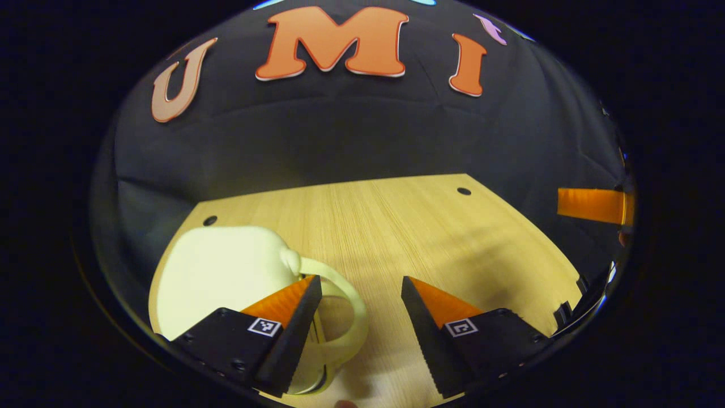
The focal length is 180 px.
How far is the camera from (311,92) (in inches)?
14.76

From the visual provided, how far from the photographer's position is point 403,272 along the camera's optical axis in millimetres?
353

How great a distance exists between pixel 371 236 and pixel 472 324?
1.294 feet

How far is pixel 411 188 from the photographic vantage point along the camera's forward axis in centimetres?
63.5

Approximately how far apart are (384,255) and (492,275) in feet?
0.898

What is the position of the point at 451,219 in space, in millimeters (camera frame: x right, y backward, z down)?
(271, -498, 41)

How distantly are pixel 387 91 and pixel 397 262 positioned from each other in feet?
1.678

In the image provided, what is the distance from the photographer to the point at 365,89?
1.298ft

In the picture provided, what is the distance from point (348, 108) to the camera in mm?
430

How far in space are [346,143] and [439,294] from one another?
0.519 m

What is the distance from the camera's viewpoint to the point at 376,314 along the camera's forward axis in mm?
271

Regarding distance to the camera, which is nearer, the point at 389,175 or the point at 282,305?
the point at 282,305

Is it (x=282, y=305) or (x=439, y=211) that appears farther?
(x=439, y=211)

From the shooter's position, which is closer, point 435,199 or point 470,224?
point 470,224

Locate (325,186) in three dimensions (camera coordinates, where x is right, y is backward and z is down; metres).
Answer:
(-0.133, -0.663, -0.091)

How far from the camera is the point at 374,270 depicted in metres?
0.363

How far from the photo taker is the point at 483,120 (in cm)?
53.6

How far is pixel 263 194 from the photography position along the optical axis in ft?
2.053

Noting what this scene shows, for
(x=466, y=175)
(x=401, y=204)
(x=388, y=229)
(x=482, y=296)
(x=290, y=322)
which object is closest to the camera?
(x=290, y=322)

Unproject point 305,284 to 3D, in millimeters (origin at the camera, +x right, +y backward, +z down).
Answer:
(-45, -131, 71)

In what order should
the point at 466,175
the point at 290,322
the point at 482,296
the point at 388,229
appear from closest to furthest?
1. the point at 290,322
2. the point at 482,296
3. the point at 388,229
4. the point at 466,175

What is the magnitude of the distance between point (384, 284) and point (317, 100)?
529mm

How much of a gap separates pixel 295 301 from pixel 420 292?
0.292 feet
